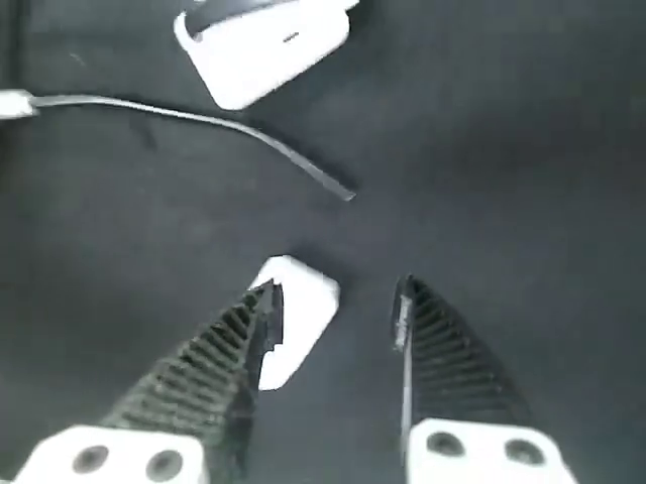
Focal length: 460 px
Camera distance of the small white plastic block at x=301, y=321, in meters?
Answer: Approximately 0.186 m.
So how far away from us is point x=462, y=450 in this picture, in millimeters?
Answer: 76 mm, roughly.
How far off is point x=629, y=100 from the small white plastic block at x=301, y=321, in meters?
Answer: That's roughly 0.145 m.
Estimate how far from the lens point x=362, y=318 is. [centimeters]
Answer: The camera is 19.6 cm from point x=362, y=318.
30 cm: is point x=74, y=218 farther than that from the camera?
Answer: no
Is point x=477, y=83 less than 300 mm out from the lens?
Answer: yes
